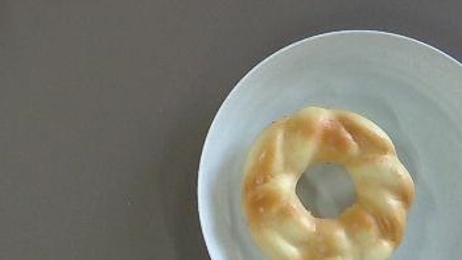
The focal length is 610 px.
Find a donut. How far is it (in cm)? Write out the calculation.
Pixel: (354, 244)
Edges: (244, 172), (406, 215)
Apparent span = sqrt((406 - 244)^2 + (215 - 172)^2) = 168 px
Real span: about 9.7 cm
Depth = focal length * real span / apparent span = 610 * 9.7 / 168 = 35.2 cm
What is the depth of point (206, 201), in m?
0.38
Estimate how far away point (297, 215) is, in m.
0.36
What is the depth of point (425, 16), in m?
0.41
